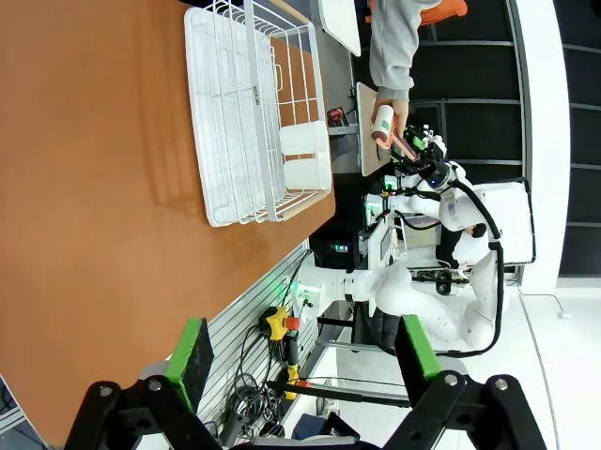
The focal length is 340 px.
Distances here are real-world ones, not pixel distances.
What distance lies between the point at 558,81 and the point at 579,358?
9.056ft

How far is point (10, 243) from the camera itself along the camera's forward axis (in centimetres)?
26.9

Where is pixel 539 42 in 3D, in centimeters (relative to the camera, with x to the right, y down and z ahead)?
(244.8, -192.0, 247.3)

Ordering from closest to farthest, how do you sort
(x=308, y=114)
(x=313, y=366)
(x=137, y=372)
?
(x=137, y=372) < (x=308, y=114) < (x=313, y=366)

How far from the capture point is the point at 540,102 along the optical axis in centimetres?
269.4

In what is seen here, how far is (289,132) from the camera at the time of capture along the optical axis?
2.555 feet

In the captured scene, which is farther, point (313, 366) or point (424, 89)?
point (424, 89)

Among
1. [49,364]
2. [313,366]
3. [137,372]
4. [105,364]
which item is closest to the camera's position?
[49,364]

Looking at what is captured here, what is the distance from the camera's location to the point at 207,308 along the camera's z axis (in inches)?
23.38

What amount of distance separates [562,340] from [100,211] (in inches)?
147.44

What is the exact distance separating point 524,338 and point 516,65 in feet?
9.202

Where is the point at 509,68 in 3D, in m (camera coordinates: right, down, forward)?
(2.190, -1.690, 2.807)

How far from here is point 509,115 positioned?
298.9 cm

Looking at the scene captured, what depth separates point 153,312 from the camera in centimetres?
47.2

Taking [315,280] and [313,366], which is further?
[313,366]

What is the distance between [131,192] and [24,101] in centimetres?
20.4

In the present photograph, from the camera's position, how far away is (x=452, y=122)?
10.672 feet

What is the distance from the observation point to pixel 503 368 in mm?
2476

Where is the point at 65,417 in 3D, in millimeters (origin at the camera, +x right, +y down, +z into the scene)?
(-289, 231, 300)

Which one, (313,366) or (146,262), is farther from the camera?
(313,366)

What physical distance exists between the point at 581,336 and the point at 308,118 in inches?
137.64

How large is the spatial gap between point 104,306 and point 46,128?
237 mm

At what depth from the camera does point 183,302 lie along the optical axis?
1.759ft
